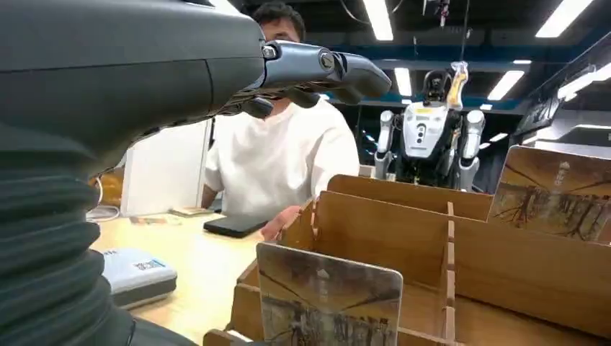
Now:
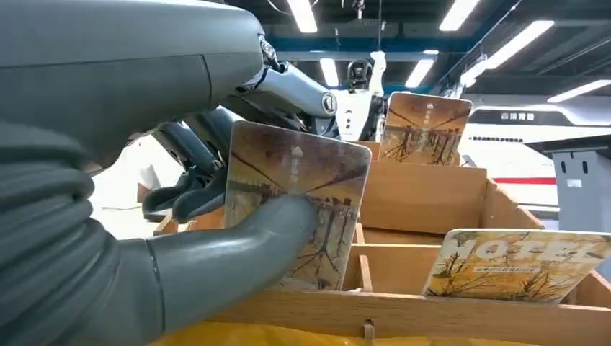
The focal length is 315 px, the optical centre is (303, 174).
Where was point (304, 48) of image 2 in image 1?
[378, 56]
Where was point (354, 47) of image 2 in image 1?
[432, 56]
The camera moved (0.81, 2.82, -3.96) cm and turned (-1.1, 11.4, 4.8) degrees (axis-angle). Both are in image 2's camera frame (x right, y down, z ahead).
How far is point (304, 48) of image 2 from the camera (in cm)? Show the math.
In image 1: (378, 56)
Lens distortion: small
Corrected for the turn = (378, 56) rotated by (1.1, -11.4, -4.8) degrees = (304, 49)
Parallax in y = 49 - 48 = 1 px, too small to triangulate
Depth ~ 430.5 cm
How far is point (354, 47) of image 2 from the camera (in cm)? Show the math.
In image 1: (432, 56)
Lens distortion: small
Corrected for the turn = (432, 56) rotated by (1.1, -11.4, -4.8) degrees = (354, 48)
Parallax in y = 48 - 47 = 1 px, too small to triangulate
Depth ~ 425.2 cm
